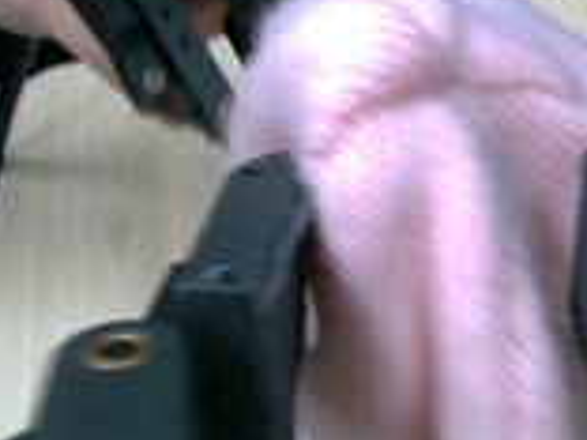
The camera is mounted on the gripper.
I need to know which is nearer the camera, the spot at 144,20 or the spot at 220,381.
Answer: the spot at 220,381
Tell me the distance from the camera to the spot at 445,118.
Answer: 0.116 m
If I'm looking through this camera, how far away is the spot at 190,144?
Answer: 0.428 m
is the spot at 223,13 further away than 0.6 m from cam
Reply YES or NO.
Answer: NO
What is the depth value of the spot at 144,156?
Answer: 0.429 m
